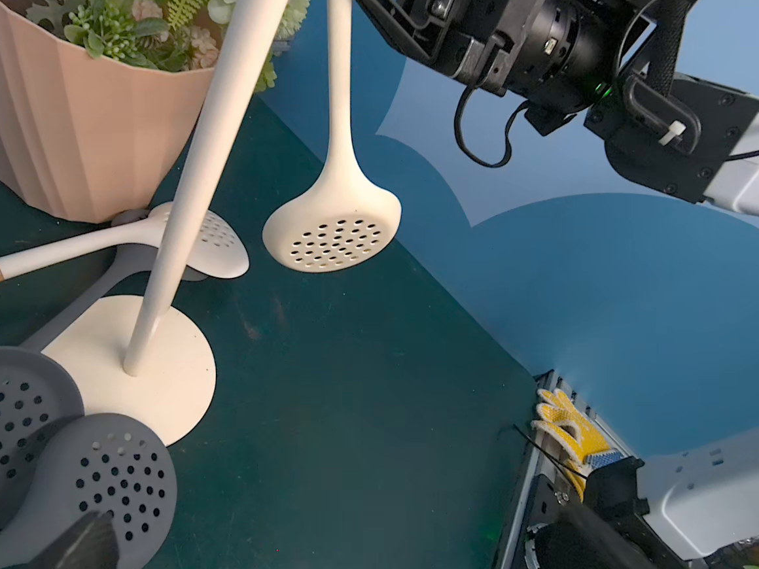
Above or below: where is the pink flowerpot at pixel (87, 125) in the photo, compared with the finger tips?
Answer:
Above.
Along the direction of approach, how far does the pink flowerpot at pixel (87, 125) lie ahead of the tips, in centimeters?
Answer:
28.2 cm.
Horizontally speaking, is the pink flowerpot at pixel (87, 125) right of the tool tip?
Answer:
No.
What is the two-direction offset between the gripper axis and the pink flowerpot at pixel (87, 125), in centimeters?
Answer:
Left by 18.8 cm; up by 2.5 cm.
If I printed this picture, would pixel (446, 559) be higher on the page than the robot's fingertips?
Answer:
No.
